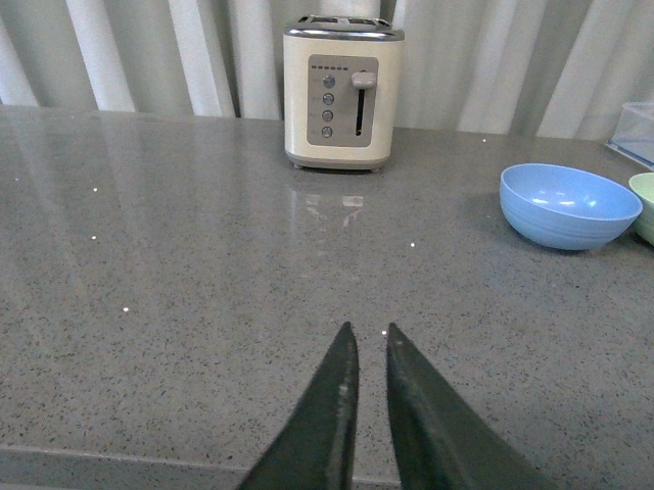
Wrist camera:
(1) If you measured from the camera, would pixel (556,204) or pixel (195,431) be closer?
Solution: Pretty sure it's pixel (195,431).
(2) If you measured from the camera, would pixel (623,304) or pixel (285,353) be closer?
Solution: Pretty sure it's pixel (285,353).
(3) If you measured from the camera, would pixel (223,145) or pixel (261,98) be closer?
Solution: Pretty sure it's pixel (223,145).
(4) Range to pixel (642,264) in centimetres?
Solution: I'd estimate 40.4 cm.
(5) Quick check: how far is pixel (261,98) from pixel (195,431) in centimetres?
Solution: Best guess: 66.5 cm.
(6) How far from pixel (285,353) is pixel (556,204) in centimetres?
Solution: Just about 36.9 cm.
